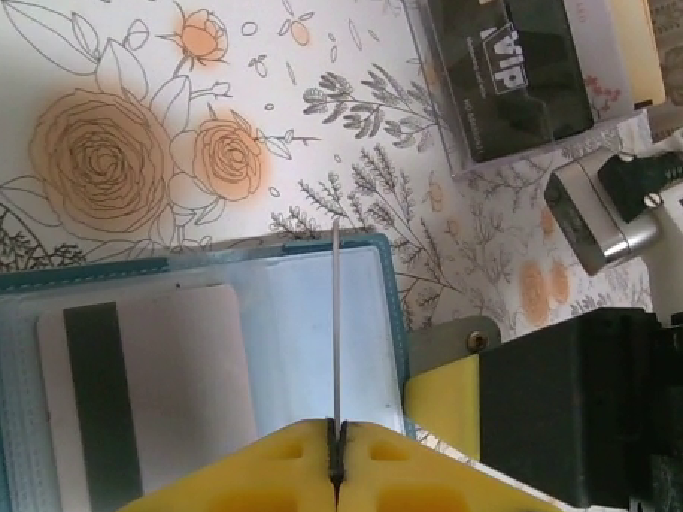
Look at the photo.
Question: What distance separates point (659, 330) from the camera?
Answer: 7.5 inches

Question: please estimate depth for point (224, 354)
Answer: 6.7 inches

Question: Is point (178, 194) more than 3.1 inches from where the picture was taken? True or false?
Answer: true

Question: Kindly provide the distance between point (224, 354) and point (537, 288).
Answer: 9.1 inches

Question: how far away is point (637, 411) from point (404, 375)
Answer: 3.2 inches

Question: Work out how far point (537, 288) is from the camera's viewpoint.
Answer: 13.6 inches

